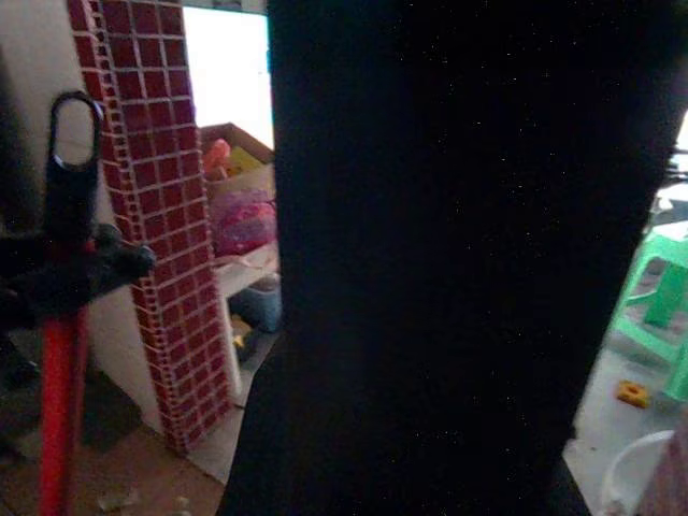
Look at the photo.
depth at point (134, 301) (cm): 86.8
z offset point (247, 255) from point (68, 32) (cm): 42.3
point (271, 294) depth (from camera) (cm): 134.1
point (360, 388) depth value (cm): 6.5
point (124, 159) depth value (cm): 71.2
point (130, 103) z distance from camera (cm): 68.9
estimated 3D distance, point (271, 294) to point (247, 255) (cm): 27.5
